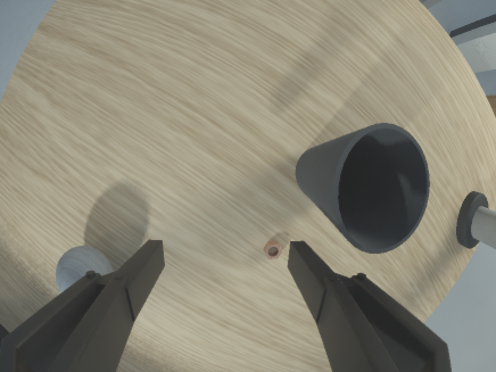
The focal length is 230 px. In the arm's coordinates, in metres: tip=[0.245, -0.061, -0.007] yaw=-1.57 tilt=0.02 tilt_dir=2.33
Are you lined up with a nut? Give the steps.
Nut: pixel (272, 255)
Going straight down, the gripper lands at: (227, 219)
Error right in the picture: about 0.046 m
Error up in the picture: about -0.036 m
Picture right, in the arm's axes = (cos(yaw), sin(yaw)) = (cos(-1.57), sin(-1.57)) = (0.001, -1.000)
Picture up, in the arm's axes = (-sin(yaw), cos(yaw)) = (1.000, 0.001)
Move = error right * picture right + error up * picture up = 0.046 * (0.001, -1.000) + (-0.036) * (1.000, 0.001) = (-0.036, -0.046) m
New position = tip + move = (0.245, -0.061) + (-0.036, -0.046) = (0.209, -0.107) m
Length of the move = sqrt((-0.036)^2 + (-0.046)^2) = 0.058 m
Lined up (within 0.02 m)? 0.058 >= 0.02, so no
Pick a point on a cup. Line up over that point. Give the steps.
Cup: pixel (369, 184)
Going straight down, the gripper lands at: (227, 219)
Error right in the picture: about 0.118 m
Error up in the picture: about 0.044 m
Picture right, in the arm's axes = (cos(yaw), sin(yaw)) = (cos(-1.57), sin(-1.57)) = (0.001, -1.000)
Picture up, in the arm's axes = (-sin(yaw), cos(yaw)) = (1.000, 0.001)
Move = error right * picture right + error up * picture up = 0.118 * (0.001, -1.000) + 0.044 * (1.000, 0.001) = (0.044, -0.118) m
New position = tip + move = (0.245, -0.061) + (0.044, -0.118) = (0.289, -0.179) m
Length of the move = sqrt(0.044^2 + (-0.118)^2) = 0.126 m
Lined up already (within 0.02 m)? 0.126 >= 0.02, so no
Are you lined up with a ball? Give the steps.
Ball: pixel (79, 265)
Going straight down, the gripper lands at: (227, 219)
Error right in the picture: about -0.139 m
Error up in the picture: about -0.032 m
Picture right, in the arm's axes = (cos(yaw), sin(yaw)) = (cos(-1.57), sin(-1.57)) = (0.001, -1.000)
Picture up, in the arm's axes = (-sin(yaw), cos(yaw)) = (1.000, 0.001)
Move = error right * picture right + error up * picture up = -0.139 * (0.001, -1.000) + (-0.032) * (1.000, 0.001) = (-0.032, 0.139) m
New position = tip + move = (0.245, -0.061) + (-0.032, 0.139) = (0.213, 0.078) m
Length of the move = sqrt((-0.032)^2 + 0.139^2) = 0.143 m
Lined up (within 0.02 m)? 0.143 >= 0.02, so no
